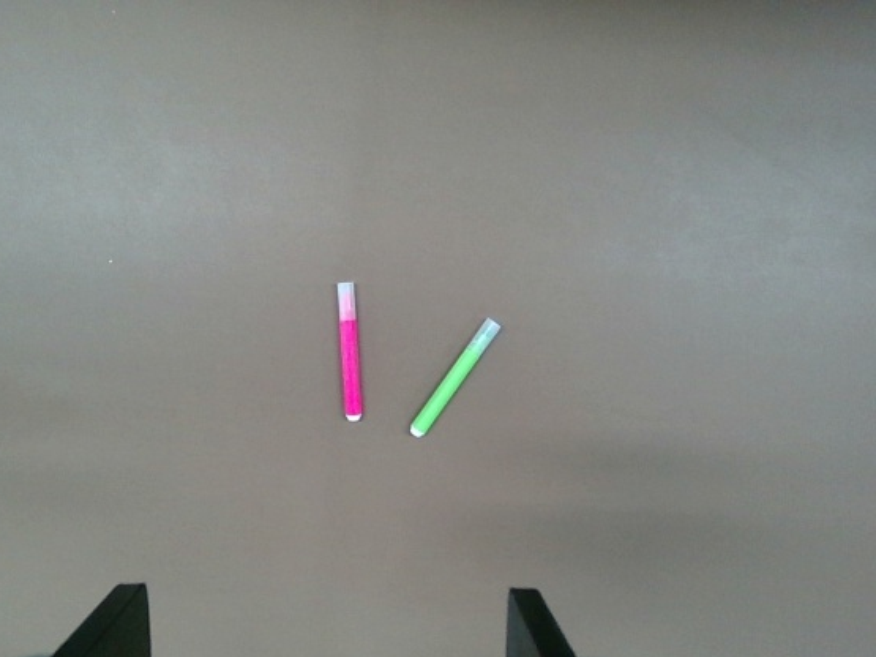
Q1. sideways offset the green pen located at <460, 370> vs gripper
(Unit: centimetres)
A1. 9.6 to the right

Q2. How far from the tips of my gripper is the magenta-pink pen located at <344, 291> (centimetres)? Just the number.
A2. 44.0

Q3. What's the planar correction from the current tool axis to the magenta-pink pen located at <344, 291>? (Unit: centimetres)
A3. 1.3 to the left, 9.6 up

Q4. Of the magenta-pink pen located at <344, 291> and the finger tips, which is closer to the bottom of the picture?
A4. the finger tips

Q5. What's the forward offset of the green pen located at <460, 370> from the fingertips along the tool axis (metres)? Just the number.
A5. 0.424

